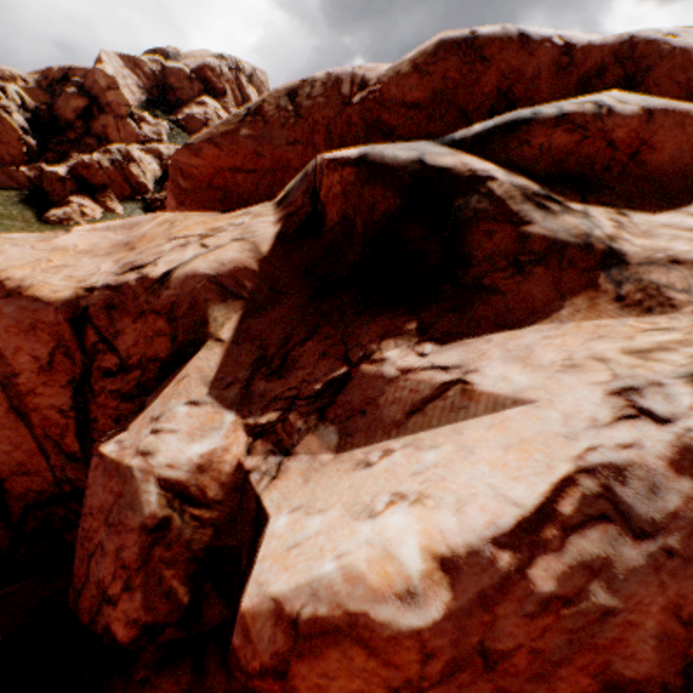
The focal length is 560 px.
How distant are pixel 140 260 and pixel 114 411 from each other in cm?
479

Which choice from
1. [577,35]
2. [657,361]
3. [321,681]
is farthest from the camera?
[577,35]

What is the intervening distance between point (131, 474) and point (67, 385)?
6573 mm

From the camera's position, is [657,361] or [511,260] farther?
[511,260]

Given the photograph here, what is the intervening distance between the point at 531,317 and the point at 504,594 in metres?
6.95

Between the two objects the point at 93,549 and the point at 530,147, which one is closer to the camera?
the point at 93,549

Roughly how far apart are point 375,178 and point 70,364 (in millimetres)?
9967

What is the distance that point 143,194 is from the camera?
63.8 m

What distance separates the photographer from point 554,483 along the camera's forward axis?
726cm

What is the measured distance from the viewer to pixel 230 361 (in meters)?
13.3

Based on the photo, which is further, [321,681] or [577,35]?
[577,35]

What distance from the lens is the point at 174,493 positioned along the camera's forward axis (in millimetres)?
10484

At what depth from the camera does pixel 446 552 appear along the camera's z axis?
264 inches

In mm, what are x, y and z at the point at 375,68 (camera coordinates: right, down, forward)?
(1129, -11488, 23729)

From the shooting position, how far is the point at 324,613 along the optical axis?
261 inches

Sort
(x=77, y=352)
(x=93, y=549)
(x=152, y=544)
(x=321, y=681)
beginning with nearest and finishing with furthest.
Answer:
(x=321, y=681), (x=152, y=544), (x=93, y=549), (x=77, y=352)

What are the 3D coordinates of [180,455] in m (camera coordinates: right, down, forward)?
(-3.33, 2.18, 10.86)

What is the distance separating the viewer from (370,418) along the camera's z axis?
11255 mm

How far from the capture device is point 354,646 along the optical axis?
622 centimetres

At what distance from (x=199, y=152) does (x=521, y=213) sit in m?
15.3

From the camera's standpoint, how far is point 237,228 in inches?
695

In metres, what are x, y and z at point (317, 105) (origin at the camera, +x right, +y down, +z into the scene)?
(-1.21, -9.61, 22.73)

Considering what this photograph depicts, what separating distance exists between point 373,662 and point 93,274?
47.4 feet
